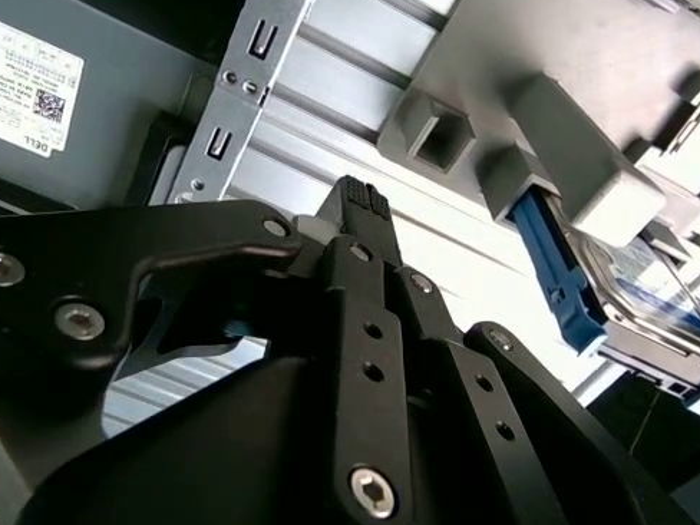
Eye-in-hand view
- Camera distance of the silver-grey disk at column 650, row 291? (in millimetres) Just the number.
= 295
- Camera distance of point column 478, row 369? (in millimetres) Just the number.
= 100
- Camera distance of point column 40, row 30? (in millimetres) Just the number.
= 180
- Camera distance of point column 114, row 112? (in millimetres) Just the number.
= 196
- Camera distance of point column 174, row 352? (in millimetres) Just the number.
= 101
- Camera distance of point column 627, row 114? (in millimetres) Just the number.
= 351
